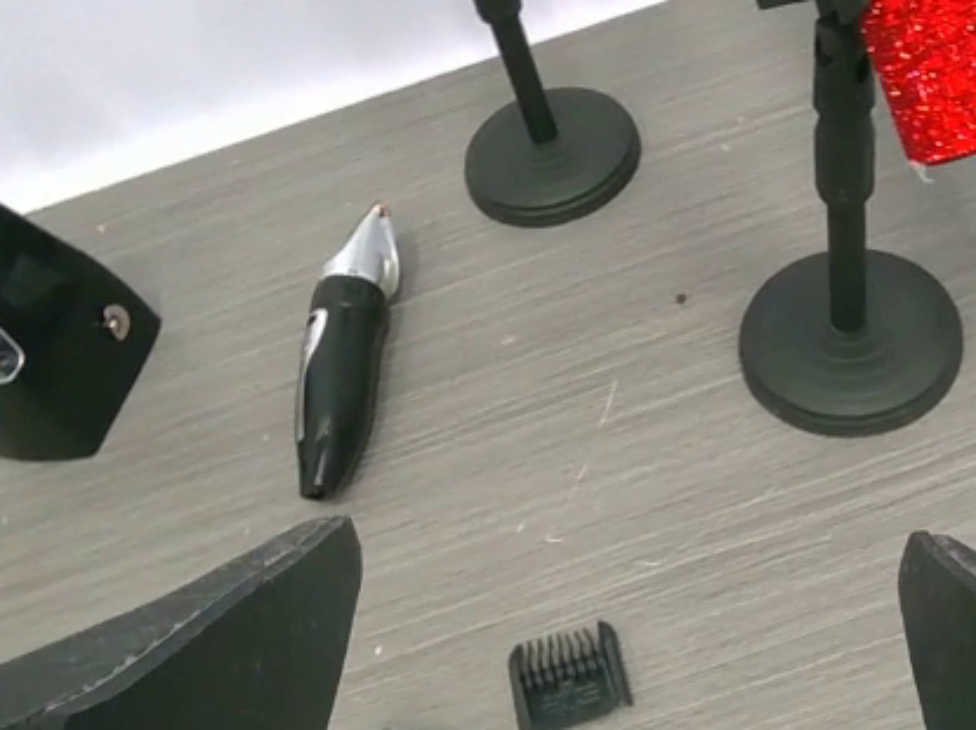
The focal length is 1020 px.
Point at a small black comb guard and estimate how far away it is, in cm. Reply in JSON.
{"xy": [566, 669], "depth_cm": 44.2}
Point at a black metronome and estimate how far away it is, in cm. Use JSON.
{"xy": [20, 328], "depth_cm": 52.8}
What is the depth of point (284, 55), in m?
0.690
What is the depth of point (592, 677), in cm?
43.6
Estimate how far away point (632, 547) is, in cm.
47.6
